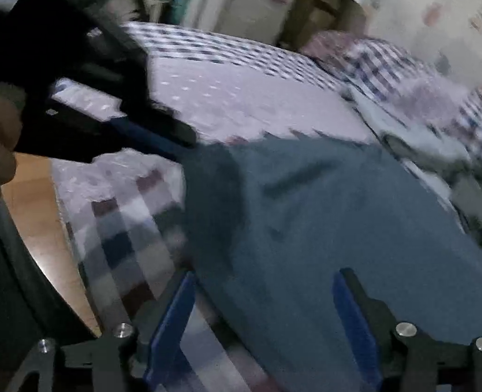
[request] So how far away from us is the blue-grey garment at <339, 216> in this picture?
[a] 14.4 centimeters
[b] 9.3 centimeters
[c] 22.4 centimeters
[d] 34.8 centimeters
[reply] [c] 22.4 centimeters
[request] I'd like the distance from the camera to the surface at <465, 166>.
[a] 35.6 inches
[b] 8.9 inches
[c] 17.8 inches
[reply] [c] 17.8 inches
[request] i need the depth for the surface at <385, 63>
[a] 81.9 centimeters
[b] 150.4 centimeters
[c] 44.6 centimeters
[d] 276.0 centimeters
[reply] [a] 81.9 centimeters
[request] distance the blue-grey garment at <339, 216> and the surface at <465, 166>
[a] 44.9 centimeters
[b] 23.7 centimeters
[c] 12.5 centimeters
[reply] [a] 44.9 centimeters
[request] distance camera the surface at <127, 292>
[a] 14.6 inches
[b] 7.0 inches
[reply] [b] 7.0 inches
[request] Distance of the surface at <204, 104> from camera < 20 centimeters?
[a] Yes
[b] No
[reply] [b] No
